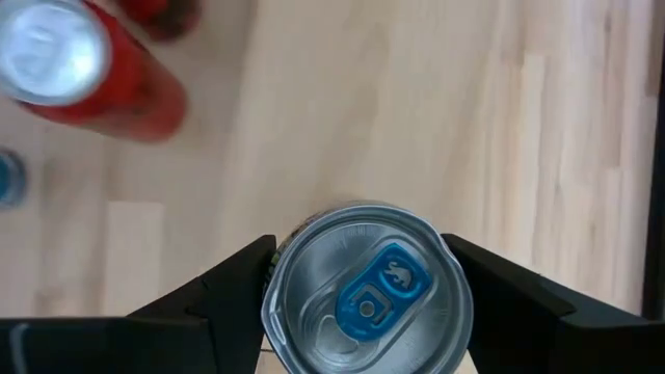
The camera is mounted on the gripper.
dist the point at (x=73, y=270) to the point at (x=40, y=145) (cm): 10
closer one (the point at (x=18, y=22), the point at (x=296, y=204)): point at (x=18, y=22)
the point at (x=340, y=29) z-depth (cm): 25
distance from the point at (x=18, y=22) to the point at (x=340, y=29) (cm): 19
